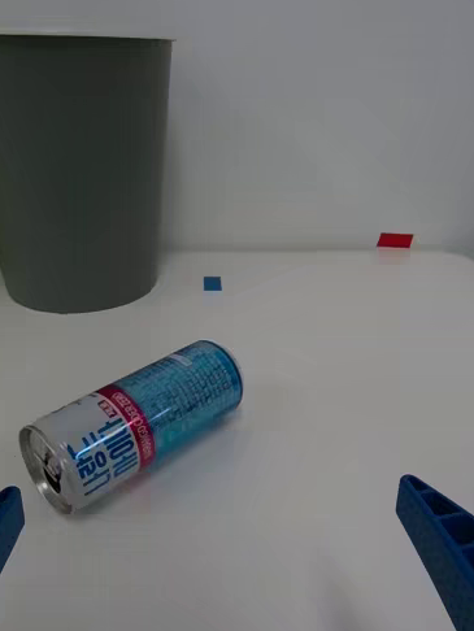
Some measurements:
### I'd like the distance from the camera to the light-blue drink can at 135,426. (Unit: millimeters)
Around 270 millimeters

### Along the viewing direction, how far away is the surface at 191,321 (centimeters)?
Around 47.9 centimeters

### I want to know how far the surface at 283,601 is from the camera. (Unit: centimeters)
Around 22.9 centimeters

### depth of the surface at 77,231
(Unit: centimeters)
Around 44.1 centimeters

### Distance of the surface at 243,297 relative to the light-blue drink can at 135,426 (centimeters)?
Around 27.9 centimeters

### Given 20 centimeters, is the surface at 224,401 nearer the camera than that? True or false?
False

